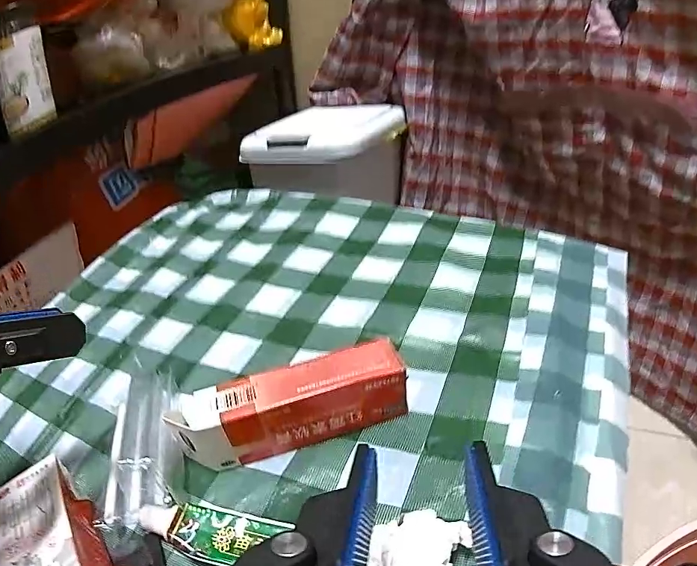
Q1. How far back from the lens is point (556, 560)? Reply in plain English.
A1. Estimated at 2.4 inches.

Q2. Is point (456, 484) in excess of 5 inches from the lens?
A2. Yes

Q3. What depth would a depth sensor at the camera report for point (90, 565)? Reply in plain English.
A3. Point (90, 565) sits about 5.3 inches away.

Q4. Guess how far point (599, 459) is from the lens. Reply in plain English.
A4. Point (599, 459) sits about 7.3 inches away.

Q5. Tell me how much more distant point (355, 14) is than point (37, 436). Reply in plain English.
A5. Approximately 15.4 inches.

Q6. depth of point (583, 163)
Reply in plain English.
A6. 21.7 inches.

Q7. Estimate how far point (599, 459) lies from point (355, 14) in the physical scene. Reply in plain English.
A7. Estimated: 27.1 inches.

